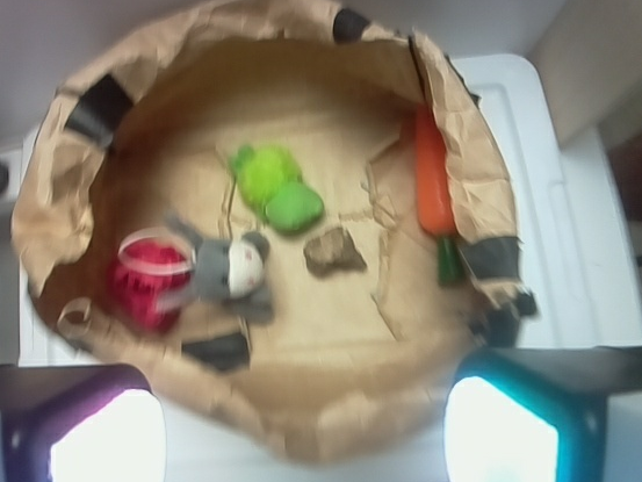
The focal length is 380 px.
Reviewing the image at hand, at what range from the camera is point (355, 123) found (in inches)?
11.18

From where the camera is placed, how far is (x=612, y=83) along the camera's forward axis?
8.33 inches

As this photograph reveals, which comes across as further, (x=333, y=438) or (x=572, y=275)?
(x=572, y=275)

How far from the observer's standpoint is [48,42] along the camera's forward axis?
227 mm

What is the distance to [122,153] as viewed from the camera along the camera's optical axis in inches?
11.18

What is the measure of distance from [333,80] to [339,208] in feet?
0.291

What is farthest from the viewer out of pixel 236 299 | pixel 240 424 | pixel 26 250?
pixel 236 299

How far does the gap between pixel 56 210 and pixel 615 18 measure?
31.5 centimetres

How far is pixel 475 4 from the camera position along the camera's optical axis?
24.2 centimetres

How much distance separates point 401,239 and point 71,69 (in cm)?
26.3

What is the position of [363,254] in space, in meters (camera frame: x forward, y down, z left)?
(0.270, 0.010, -0.030)

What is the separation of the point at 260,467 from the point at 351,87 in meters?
0.268

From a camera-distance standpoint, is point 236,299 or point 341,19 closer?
point 341,19

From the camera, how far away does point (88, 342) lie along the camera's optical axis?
14.6 cm

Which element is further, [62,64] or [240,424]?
[62,64]

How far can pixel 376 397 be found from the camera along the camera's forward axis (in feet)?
0.503

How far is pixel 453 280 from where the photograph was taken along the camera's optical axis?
25.6 cm

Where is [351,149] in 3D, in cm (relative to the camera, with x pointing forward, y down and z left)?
(28.3, -6.7, -2.2)

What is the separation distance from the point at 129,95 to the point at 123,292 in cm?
12.2

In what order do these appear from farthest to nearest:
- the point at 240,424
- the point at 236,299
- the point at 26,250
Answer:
1. the point at 236,299
2. the point at 26,250
3. the point at 240,424

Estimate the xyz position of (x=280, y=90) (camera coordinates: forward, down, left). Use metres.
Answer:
(0.278, -0.110, 0.029)

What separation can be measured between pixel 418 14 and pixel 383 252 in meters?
0.156

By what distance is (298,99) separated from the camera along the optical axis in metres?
0.282
